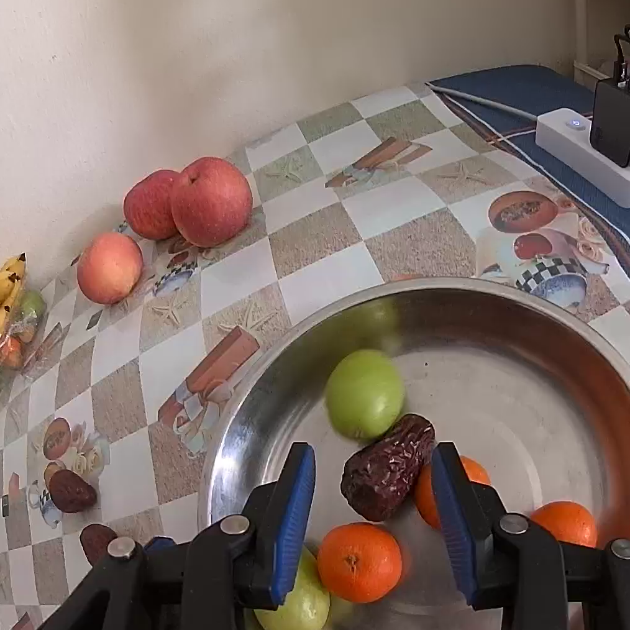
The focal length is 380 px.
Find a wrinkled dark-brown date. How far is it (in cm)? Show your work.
Position in the image: (379, 473)
Opposite edges: (366, 446), (414, 483)
Size in pixels = sqrt((414 - 366)^2 + (483 - 446)^2) = 61 px
Physical size: about 2.7 cm
Distance = focal length * physical size / size in pixels = 380 * 2.7 / 61 = 16.8 cm
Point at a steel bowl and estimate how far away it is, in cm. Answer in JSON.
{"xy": [511, 378], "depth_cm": 19.4}
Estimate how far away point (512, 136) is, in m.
0.293
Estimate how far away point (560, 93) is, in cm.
32.3
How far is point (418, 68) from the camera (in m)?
0.364
